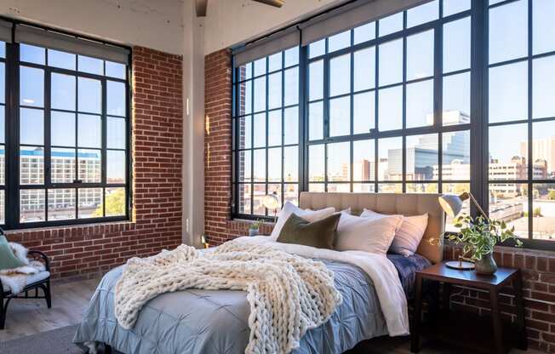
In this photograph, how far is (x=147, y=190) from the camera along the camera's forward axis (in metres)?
5.59

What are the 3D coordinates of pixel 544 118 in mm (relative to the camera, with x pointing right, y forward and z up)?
(2065, 3092, 451)

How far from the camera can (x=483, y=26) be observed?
11.1 ft

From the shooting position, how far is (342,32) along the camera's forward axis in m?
4.36

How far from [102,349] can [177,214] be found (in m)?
3.10

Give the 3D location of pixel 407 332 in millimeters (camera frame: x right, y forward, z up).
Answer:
(894, 2752, -1070)

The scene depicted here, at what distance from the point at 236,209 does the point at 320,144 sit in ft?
5.69

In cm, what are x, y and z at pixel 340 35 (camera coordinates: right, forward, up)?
(70, 446, 158)

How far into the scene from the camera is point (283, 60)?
5129 millimetres

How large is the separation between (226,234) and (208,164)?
1.09m

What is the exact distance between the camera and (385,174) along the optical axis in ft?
13.3

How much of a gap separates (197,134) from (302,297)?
13.3ft

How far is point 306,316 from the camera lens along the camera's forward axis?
2.18m

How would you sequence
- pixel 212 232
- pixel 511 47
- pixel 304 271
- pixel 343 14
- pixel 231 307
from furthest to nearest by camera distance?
pixel 212 232 → pixel 343 14 → pixel 511 47 → pixel 304 271 → pixel 231 307

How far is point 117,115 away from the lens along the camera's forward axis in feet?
18.0

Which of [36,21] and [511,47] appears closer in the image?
[511,47]

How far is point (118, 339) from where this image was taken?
2.47 meters

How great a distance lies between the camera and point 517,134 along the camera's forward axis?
127 inches

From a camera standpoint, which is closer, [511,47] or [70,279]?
[511,47]

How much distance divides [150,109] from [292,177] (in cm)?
229

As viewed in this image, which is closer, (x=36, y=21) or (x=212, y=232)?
(x=36, y=21)

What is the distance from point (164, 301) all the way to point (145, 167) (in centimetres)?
363

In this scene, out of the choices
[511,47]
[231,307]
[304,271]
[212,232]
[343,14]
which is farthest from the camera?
[212,232]
